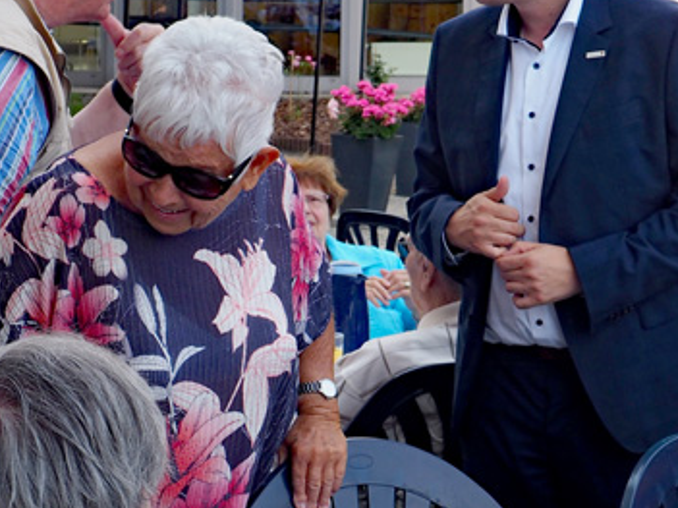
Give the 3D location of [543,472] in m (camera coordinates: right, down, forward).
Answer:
(0.39, 0.42, 3.41)

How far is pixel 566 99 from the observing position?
10.8ft

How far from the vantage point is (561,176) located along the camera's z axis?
10.9ft

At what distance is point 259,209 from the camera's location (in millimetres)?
2879

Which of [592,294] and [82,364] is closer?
[82,364]

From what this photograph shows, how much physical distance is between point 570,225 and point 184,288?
873 mm

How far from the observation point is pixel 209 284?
9.13 ft

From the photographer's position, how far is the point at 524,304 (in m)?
3.22

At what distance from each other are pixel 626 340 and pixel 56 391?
5.81 ft

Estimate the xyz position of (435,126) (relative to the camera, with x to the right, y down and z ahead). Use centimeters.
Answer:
(19, -26, 356)

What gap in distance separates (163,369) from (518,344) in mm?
903

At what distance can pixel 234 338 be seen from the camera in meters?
2.79

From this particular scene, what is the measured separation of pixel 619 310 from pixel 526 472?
0.38 meters

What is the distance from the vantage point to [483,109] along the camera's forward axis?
3.40 metres

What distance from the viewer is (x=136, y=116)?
2671mm

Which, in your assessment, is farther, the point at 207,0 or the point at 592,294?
the point at 207,0

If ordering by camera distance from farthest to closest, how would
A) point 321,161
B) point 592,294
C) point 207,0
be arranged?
point 207,0, point 321,161, point 592,294

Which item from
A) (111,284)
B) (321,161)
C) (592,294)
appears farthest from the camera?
(321,161)

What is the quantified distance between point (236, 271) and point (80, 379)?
111 centimetres

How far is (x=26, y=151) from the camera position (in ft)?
9.82

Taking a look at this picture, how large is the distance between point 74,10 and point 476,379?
1.04 meters

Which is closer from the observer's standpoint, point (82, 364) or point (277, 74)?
point (82, 364)

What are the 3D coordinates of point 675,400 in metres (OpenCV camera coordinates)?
(0.63, 0.28, 3.32)
